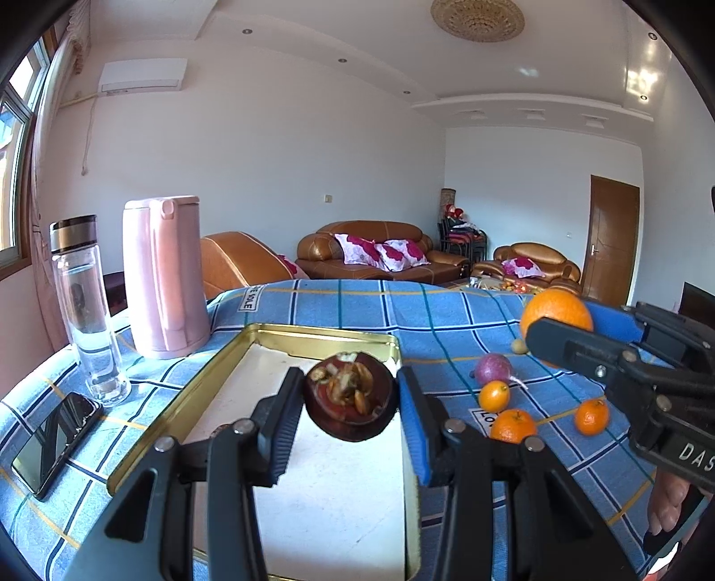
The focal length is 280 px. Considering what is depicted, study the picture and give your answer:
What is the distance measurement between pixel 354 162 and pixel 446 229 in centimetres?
185.7

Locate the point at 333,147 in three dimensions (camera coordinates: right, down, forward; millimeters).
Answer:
(-185, -1796, 2737)

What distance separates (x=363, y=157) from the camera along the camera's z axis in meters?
3.05

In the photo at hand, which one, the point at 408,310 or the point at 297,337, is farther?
the point at 408,310

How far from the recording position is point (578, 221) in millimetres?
2856

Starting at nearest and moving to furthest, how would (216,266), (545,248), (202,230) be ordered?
1. (216,266)
2. (202,230)
3. (545,248)

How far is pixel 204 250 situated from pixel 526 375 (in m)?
1.57

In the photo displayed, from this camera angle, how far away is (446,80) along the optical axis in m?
2.46

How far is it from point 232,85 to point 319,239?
1.84 meters

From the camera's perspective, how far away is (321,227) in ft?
9.68

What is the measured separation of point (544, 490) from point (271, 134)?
290.0 cm

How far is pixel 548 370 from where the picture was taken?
33.3 centimetres

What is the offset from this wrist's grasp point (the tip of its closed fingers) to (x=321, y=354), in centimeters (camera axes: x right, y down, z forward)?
(-3.6, 3.0, 22.4)

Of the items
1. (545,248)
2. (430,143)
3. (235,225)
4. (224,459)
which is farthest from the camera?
(430,143)

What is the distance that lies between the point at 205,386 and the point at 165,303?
0.11 metres

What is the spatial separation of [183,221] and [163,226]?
6.4 cm

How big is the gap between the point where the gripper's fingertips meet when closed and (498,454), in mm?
80

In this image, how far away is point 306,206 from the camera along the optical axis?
9.017ft

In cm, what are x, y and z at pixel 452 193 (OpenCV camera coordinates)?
(179.9, -197.1, 427.1)

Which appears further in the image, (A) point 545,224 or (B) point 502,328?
(A) point 545,224

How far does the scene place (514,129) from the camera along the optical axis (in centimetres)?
316.0

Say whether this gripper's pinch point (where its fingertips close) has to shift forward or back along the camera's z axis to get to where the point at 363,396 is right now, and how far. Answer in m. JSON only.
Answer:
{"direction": "back", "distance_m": 0.030}

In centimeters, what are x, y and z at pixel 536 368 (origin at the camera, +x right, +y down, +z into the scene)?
(29.1, 9.8, 34.5)

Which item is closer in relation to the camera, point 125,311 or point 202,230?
point 125,311

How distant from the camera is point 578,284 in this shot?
2.73 meters

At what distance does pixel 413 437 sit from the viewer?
83 millimetres

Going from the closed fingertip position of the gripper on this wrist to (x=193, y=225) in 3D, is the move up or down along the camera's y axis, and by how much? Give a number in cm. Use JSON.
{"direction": "up", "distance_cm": 14.8}
